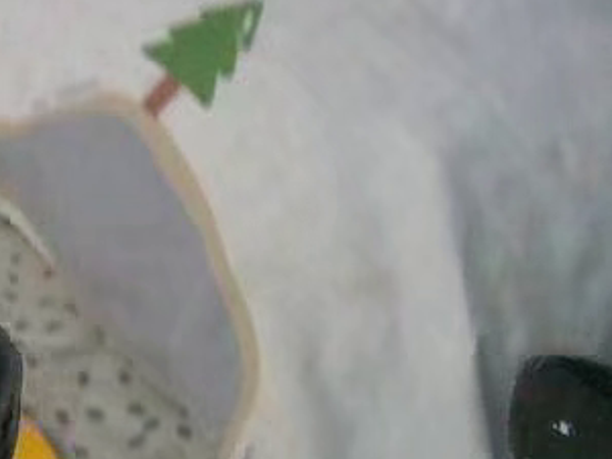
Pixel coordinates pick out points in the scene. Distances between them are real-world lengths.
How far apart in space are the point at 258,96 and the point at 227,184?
0.04m

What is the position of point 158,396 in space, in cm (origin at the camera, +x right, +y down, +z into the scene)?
(-6.8, 7.7, 37.1)

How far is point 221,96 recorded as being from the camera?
31.9 centimetres

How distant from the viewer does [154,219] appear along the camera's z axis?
313mm

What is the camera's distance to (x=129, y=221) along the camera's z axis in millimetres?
320

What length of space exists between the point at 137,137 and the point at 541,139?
150 millimetres

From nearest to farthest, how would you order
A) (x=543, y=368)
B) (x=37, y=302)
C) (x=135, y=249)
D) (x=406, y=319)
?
(x=543, y=368) → (x=406, y=319) → (x=135, y=249) → (x=37, y=302)

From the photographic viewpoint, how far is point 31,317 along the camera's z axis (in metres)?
0.41

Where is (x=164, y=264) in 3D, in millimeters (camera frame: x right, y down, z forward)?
(-53, 13, 308)

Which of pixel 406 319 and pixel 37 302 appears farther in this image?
pixel 37 302

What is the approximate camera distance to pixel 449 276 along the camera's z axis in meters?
0.28

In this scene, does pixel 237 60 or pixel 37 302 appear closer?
pixel 237 60

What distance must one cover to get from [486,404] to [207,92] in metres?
0.15

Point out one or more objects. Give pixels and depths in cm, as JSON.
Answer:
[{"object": "white pillow", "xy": [411, 139], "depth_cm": 29.9}]

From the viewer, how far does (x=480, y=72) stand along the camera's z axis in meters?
0.32

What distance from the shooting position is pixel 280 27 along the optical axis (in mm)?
328

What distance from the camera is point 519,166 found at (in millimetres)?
302

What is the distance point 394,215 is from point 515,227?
0.04m
